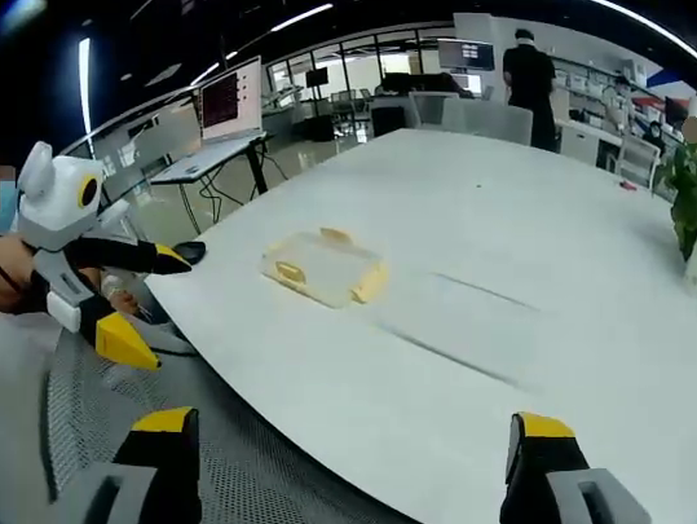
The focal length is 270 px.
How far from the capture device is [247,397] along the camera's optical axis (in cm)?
24.1

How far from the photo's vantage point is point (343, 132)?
514.1cm

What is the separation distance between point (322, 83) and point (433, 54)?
2589mm

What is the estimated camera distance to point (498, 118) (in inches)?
39.06

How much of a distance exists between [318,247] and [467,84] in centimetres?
308.0

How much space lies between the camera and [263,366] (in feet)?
0.89

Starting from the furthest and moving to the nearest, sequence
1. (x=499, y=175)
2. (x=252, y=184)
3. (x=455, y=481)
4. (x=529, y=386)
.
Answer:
(x=252, y=184) → (x=499, y=175) → (x=529, y=386) → (x=455, y=481)

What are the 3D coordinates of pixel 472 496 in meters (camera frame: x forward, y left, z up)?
(0.136, -0.097, -0.179)

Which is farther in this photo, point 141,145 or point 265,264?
point 141,145

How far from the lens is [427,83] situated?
4.17m

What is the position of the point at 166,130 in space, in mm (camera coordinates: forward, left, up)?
(4337, 3827, 2882)

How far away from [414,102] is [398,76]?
3116 mm

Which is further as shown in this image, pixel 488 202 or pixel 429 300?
pixel 488 202

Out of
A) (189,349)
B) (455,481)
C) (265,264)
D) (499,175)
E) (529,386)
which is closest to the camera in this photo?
(455,481)

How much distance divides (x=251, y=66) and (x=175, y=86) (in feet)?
19.55

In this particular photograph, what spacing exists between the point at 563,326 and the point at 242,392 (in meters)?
0.37

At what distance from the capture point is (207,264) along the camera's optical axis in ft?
1.51

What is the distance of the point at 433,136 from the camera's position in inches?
39.08

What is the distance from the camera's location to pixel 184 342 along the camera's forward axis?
0.32 metres

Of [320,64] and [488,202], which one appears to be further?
[320,64]

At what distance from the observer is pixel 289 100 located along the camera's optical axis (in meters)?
4.97

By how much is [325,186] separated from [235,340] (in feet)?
1.49

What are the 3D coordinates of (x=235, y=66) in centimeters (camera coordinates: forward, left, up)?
(60.7, 33.0, 58.8)
